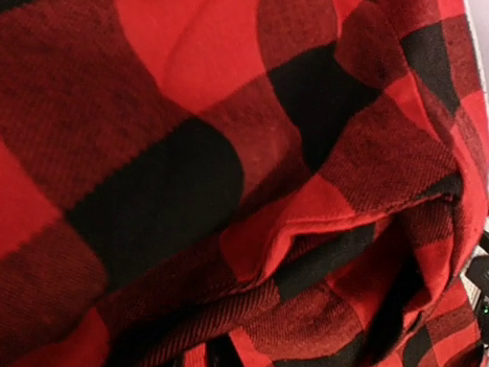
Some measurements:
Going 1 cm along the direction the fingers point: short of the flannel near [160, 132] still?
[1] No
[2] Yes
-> 2
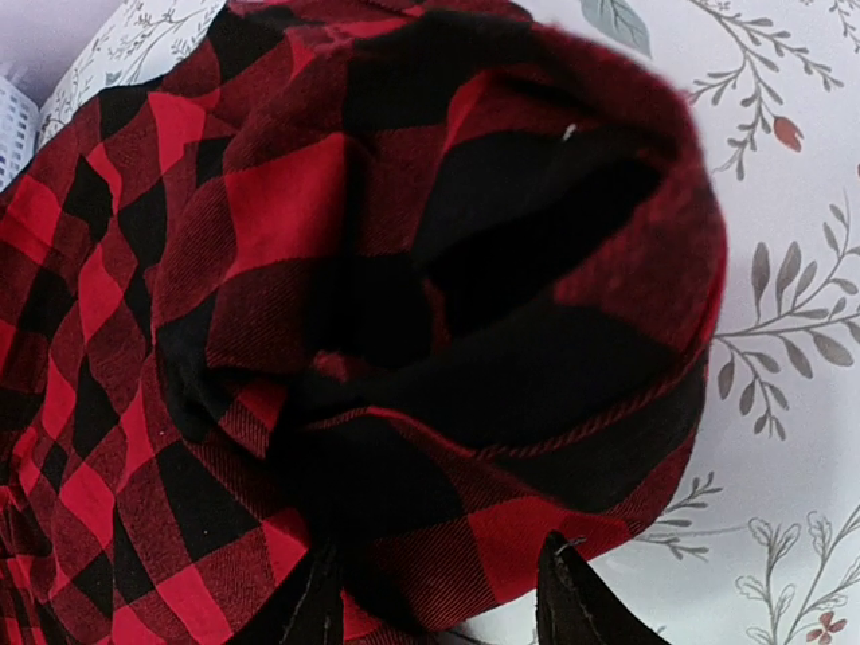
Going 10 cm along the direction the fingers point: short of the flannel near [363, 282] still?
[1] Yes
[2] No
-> 2
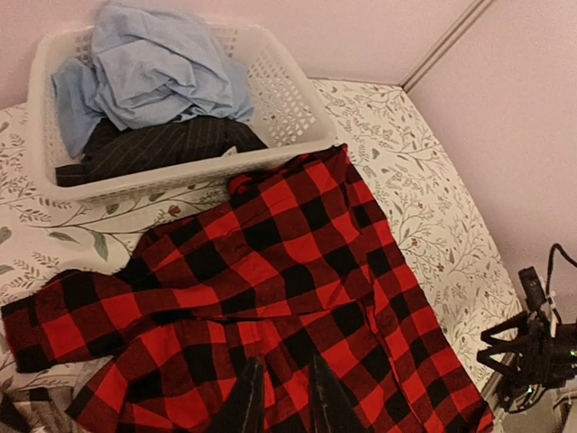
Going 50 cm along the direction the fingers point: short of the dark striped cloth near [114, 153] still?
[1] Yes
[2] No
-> 2
